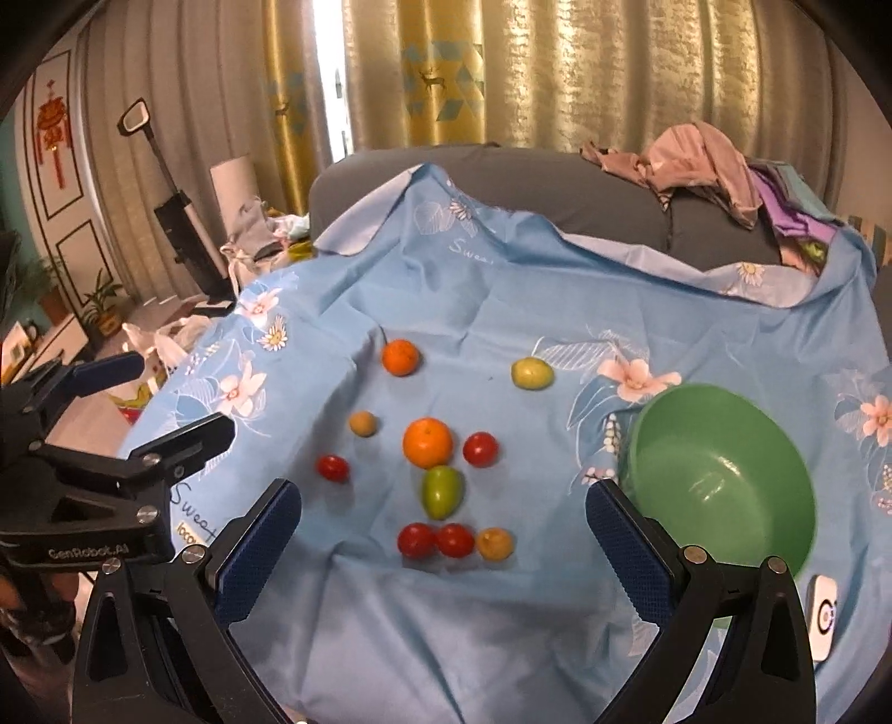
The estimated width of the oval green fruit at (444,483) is 3.4 cm.
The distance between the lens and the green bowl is 26.4 cm.
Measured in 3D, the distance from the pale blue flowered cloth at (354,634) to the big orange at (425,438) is 17.4 cm.
